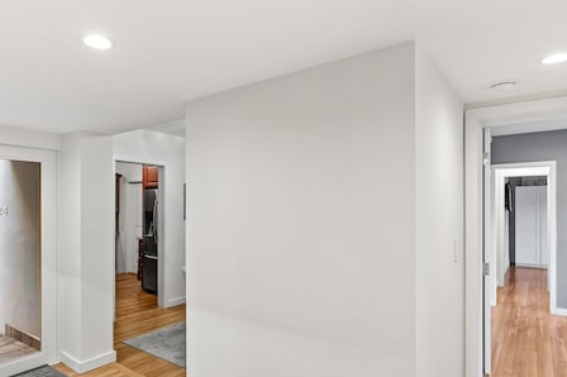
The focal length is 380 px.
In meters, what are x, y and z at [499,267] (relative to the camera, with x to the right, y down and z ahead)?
(3.96, 1.49, 7.40)

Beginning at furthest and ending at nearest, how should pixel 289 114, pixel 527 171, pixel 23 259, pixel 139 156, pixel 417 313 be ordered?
pixel 527 171
pixel 139 156
pixel 23 259
pixel 289 114
pixel 417 313

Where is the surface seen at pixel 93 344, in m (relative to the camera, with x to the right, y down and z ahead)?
(-1.83, 1.50, 3.45)

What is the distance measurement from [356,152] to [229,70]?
0.79 m

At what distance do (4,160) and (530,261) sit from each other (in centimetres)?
1026

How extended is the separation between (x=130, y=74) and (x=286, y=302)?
4.90 ft

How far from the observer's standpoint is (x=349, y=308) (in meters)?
1.85

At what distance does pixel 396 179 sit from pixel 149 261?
5.15m

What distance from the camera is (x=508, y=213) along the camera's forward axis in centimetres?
910

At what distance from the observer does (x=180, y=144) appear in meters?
5.65

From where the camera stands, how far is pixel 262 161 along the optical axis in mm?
2212

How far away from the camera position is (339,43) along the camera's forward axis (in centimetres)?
175

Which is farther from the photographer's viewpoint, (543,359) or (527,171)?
(527,171)

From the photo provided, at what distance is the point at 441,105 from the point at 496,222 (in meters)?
5.97

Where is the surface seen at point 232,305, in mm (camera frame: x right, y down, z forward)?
(-320, 722, 2296)

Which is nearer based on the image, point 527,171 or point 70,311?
point 70,311

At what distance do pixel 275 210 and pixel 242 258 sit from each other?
0.38 metres

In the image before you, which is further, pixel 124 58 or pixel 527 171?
pixel 527 171

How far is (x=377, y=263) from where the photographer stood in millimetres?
1788

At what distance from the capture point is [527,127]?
544 centimetres

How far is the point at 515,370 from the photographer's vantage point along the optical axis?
3649 mm

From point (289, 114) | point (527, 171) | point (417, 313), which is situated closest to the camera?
point (417, 313)

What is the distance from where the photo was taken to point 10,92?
2274 millimetres
